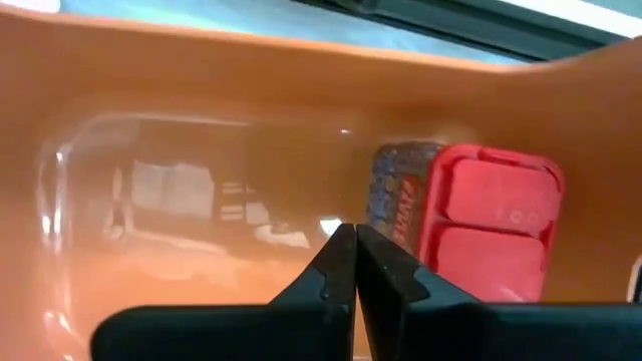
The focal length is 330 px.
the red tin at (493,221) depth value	0.109m
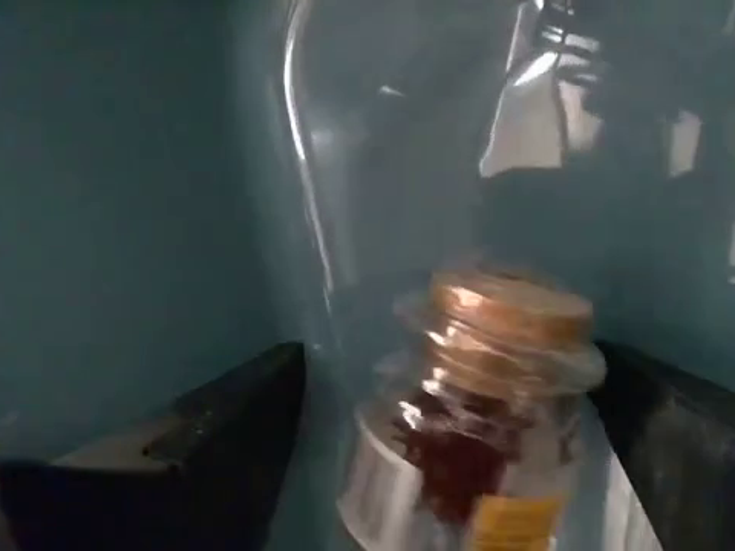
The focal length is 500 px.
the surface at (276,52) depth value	0.110m
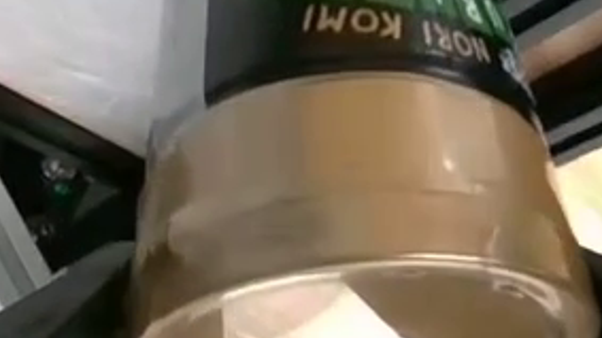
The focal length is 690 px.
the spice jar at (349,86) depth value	0.083m
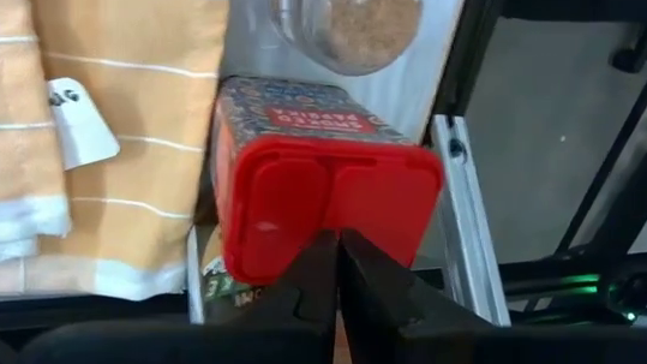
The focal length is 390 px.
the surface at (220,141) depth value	0.133m
